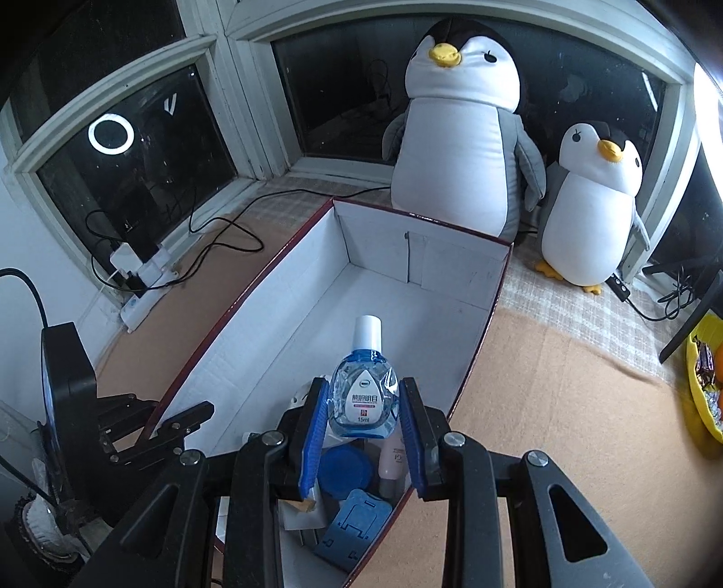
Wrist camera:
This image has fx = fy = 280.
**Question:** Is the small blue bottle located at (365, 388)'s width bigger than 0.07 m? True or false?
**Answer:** false

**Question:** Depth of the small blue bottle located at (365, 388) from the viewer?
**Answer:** It's 0.112 m away.

